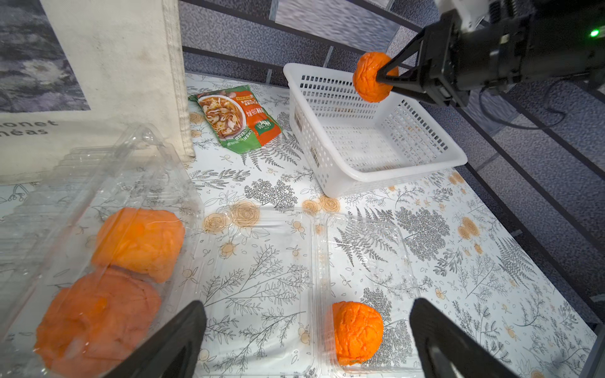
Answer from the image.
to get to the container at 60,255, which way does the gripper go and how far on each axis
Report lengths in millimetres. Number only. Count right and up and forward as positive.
-133, 6, 25

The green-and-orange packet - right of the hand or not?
no

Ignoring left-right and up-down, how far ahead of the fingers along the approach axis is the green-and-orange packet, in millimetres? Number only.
331

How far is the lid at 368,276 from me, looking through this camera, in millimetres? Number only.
318

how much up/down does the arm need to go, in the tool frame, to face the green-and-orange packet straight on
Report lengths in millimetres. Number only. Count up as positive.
4

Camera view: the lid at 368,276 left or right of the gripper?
right

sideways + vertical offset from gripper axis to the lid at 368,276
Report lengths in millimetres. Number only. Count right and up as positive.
94, -166

